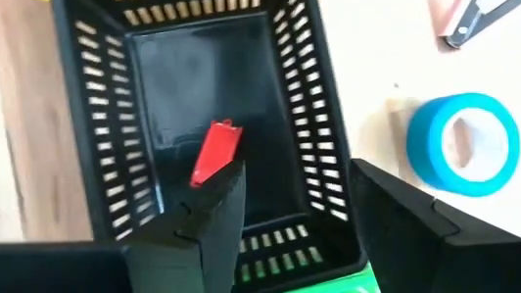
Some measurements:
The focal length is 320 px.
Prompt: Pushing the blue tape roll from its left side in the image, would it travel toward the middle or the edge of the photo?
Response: the edge

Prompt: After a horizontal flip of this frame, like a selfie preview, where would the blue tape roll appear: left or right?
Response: left

